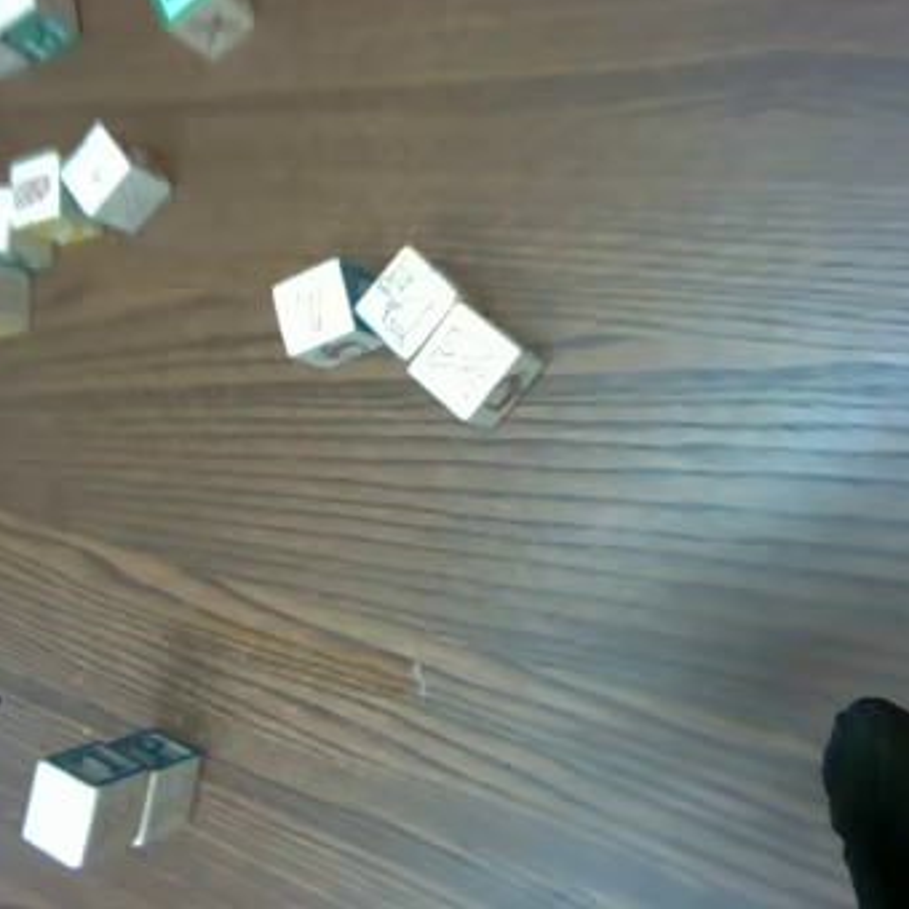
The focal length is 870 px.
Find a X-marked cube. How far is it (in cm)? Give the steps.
Location: (118, 188)
Endpoints: (89, 215), (137, 151)
Apparent size = √((137 - 89)² + (215 - 151)²) = 80 px
Physical size ≈ 3.5 cm
Depth = focal length × physical size / apparent size = 870 × 3.5 / 80 = 38.1 cm
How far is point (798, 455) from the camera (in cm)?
27.4
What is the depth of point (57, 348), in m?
0.421
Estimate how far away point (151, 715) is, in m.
0.377
